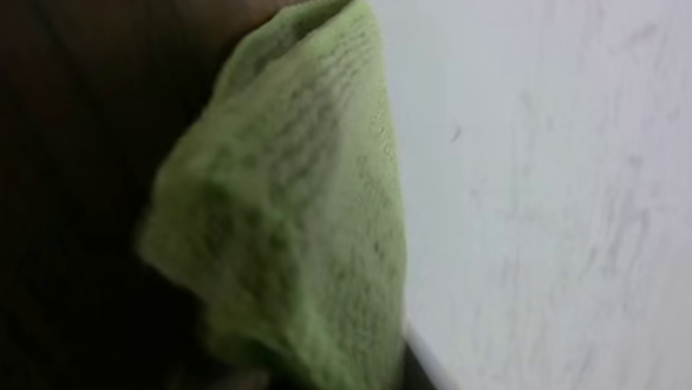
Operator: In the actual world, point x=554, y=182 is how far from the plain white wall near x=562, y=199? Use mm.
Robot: About 13 millimetres.
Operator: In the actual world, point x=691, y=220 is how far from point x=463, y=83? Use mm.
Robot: About 147 millimetres.
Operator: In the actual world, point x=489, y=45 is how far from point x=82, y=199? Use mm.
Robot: About 187 millimetres.
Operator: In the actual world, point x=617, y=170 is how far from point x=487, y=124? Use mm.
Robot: About 75 millimetres.
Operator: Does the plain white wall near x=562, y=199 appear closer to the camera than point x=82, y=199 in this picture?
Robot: no
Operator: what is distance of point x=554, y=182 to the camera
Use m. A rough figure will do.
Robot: Roughly 0.22 metres.
